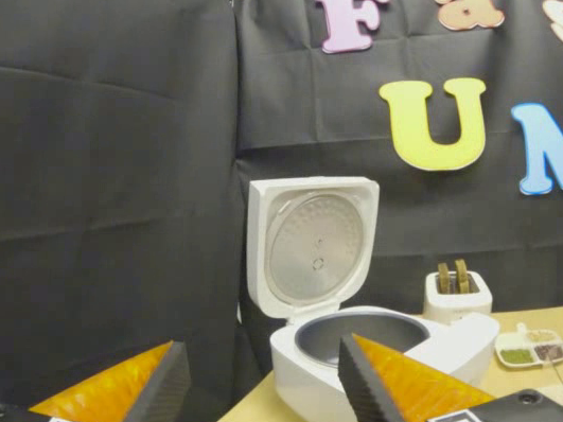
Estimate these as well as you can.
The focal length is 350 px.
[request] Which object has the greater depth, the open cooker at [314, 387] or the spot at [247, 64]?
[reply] the spot at [247, 64]
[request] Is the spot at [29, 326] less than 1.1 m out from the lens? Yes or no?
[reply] yes
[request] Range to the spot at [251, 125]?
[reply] around 1.228 m
